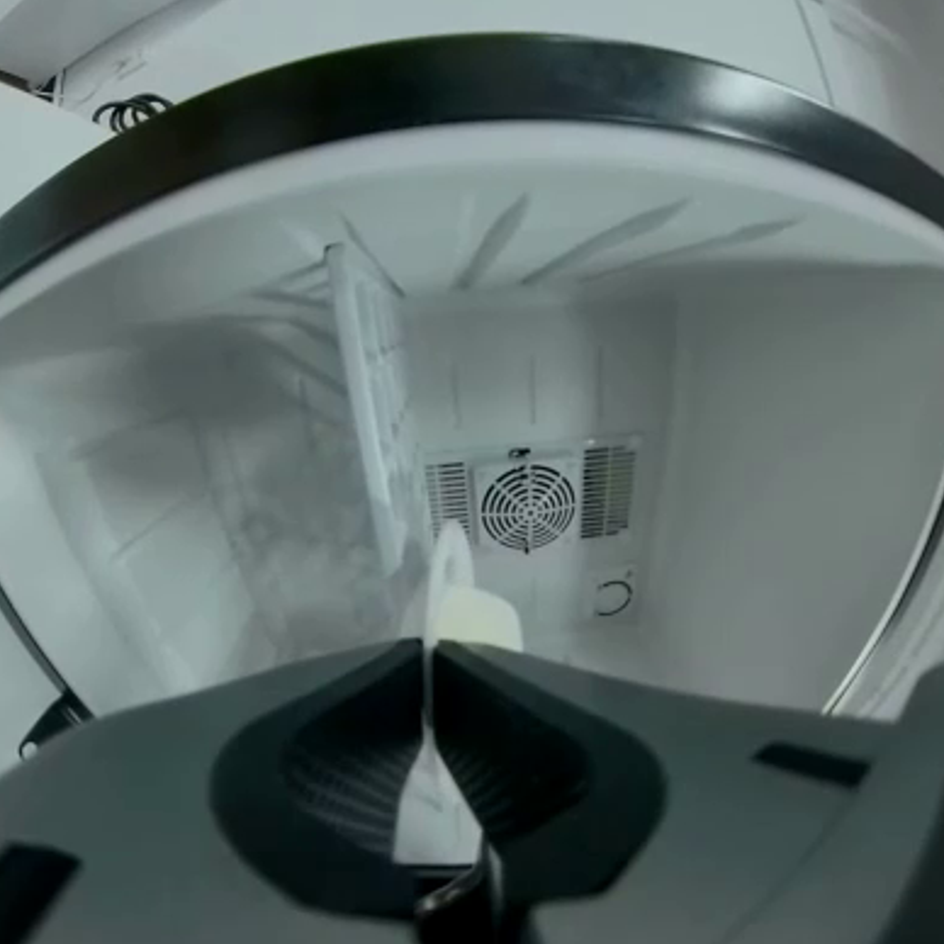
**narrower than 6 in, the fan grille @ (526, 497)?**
yep

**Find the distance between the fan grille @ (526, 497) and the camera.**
0.294 m

